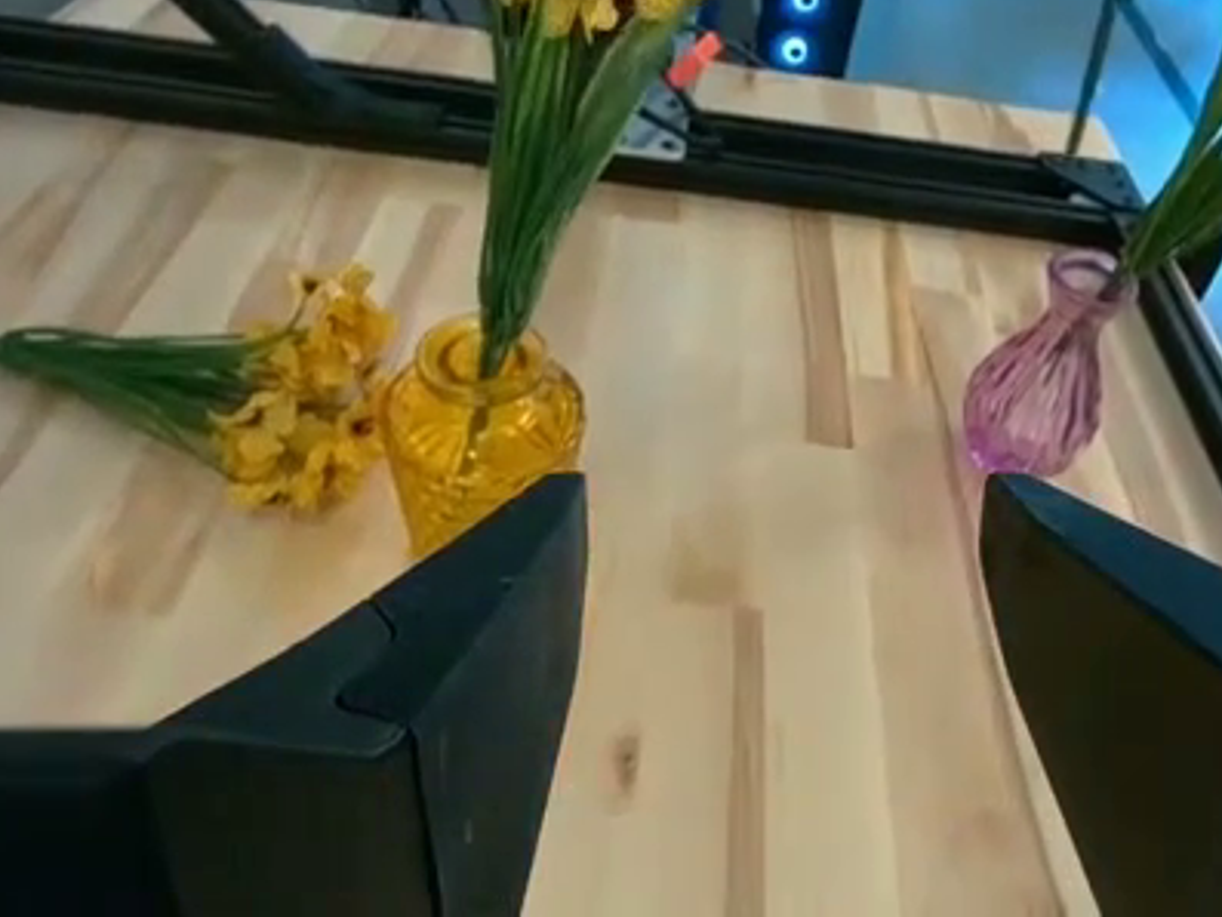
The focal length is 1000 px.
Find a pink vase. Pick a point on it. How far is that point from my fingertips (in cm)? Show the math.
Where the fingertips would meet: pixel (812, 522), depth ≈ 10.9 cm
Pink vase: pixel (1038, 376), depth ≈ 43.1 cm
Forward = object depth - fingertip depth = 43.1 - 10.9 = 32.2 cm
Right of the fingertips ≈ 12.9 cm
Down from the fingertips ≈ -0.8 cm
Total distance = √(forward² + right² + down²) = √(32.2² + 12.9² + (-0.8)²) = 34.7 cm
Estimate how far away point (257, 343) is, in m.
0.41
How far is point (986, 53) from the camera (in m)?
2.89
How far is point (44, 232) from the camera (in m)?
0.51
